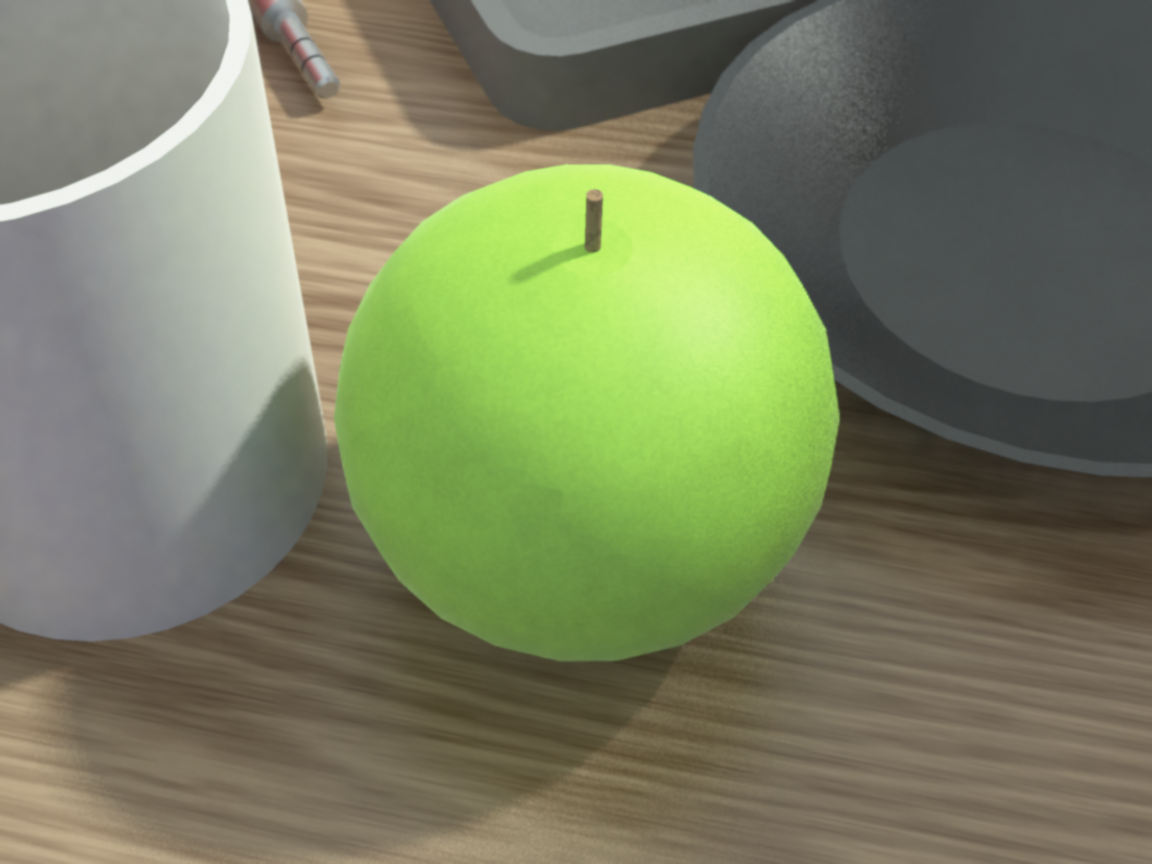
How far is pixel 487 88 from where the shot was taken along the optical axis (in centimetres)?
35.6

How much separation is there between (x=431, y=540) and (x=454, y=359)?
0.091ft

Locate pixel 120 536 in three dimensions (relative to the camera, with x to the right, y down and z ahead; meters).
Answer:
(-0.074, 0.017, 0.240)

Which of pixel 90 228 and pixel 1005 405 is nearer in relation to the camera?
pixel 90 228

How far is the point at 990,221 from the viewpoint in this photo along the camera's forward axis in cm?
32.8

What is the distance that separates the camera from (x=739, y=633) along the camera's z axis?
0.870 ft

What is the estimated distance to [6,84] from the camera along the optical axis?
255 millimetres

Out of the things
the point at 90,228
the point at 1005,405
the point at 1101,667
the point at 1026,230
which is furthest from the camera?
the point at 1026,230

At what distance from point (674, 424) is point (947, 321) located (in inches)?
4.77

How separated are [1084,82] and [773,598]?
0.163m

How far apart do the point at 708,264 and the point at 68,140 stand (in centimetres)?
12.4

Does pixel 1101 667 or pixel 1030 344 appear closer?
pixel 1101 667

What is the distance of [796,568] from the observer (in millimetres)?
274

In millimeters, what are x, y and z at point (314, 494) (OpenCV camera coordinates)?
(-49, 12, 278)

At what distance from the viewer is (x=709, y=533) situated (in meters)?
0.214

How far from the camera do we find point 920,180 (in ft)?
1.103

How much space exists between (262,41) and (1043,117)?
192 millimetres

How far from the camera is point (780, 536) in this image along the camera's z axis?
22.5 cm

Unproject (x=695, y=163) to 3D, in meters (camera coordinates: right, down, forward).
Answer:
(0.025, -0.056, 0.309)

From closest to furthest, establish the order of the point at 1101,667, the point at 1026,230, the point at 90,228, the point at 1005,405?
the point at 90,228 → the point at 1101,667 → the point at 1005,405 → the point at 1026,230

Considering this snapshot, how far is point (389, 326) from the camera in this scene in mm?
222

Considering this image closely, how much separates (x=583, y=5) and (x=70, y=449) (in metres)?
0.207
